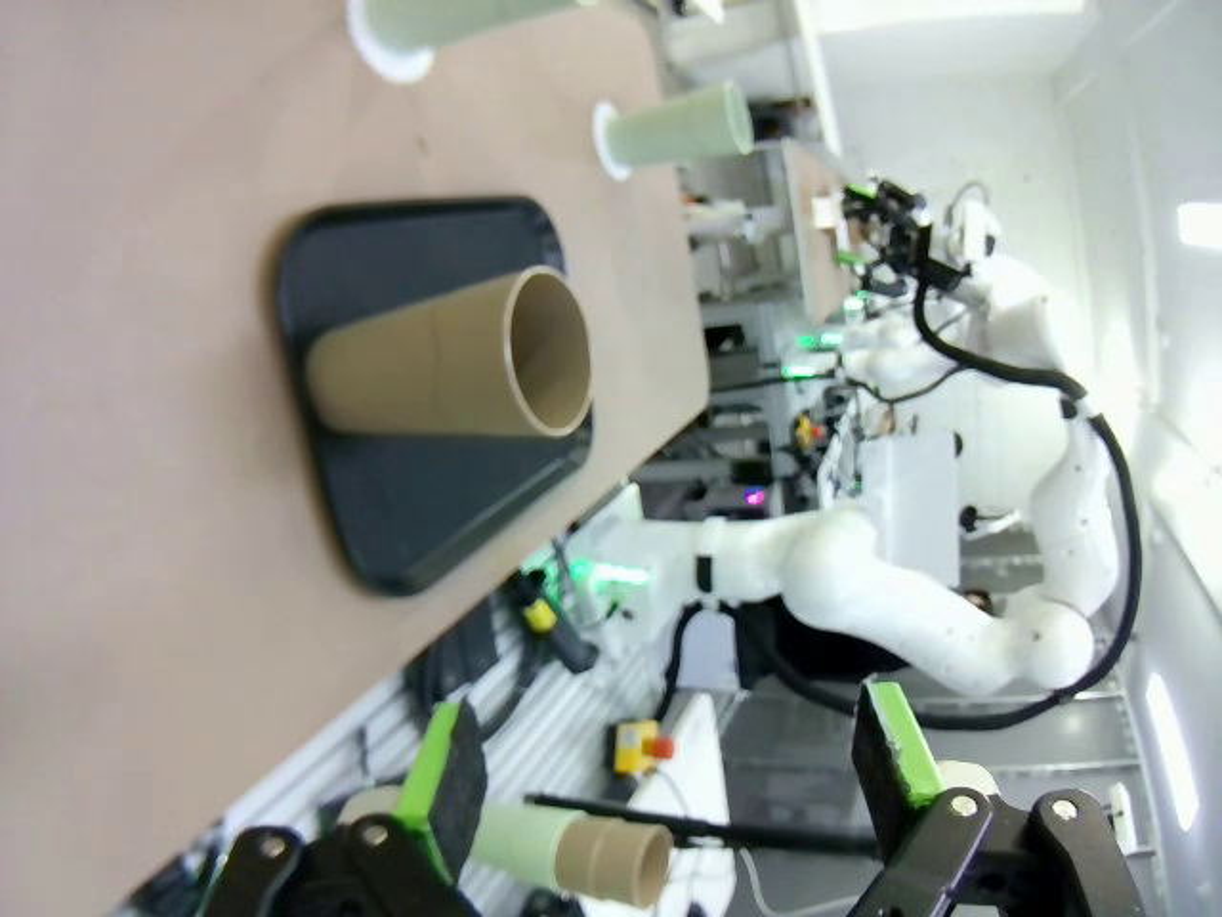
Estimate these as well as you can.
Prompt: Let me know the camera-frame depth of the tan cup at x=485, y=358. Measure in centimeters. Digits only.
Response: 31.5

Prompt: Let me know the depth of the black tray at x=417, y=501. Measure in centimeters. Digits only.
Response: 48.0

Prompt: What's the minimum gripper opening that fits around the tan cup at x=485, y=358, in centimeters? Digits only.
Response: 7.2

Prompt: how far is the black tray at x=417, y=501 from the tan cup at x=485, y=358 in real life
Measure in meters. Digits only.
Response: 0.198

